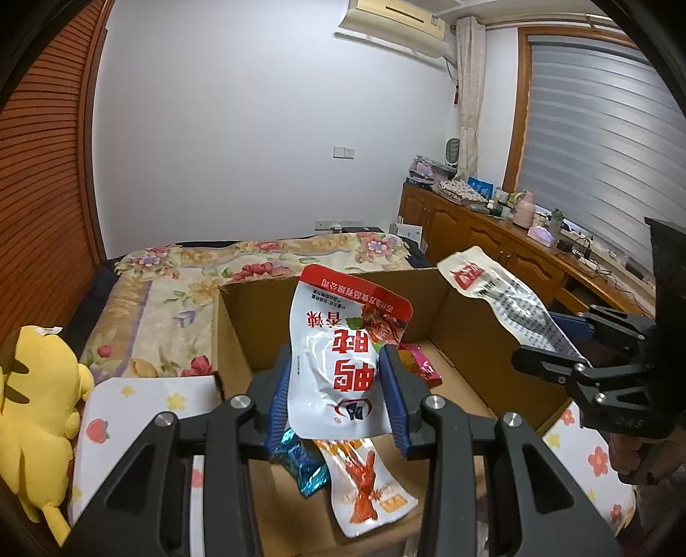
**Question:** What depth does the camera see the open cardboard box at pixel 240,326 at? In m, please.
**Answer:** 0.260

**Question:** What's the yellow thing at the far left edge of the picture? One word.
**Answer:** Plush

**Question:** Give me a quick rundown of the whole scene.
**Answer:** A gripper is holding up a red and white food packet over an open cardboard box with more packets inside, and a second gripper on the right holds another packet. Behind the box is a bed with a floral cover, with a yellow plush toy on the left. A wooden cabinet with assorted items on top runs along the window on the right.

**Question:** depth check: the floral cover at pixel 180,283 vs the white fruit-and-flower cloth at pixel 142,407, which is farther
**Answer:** floral cover

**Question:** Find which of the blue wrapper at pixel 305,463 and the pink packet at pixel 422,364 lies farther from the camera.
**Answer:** pink packet

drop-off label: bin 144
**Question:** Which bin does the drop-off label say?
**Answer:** The label says bin 144.

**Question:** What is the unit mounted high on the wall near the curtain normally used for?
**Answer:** It's an air conditioner, used to cool or heat the room.

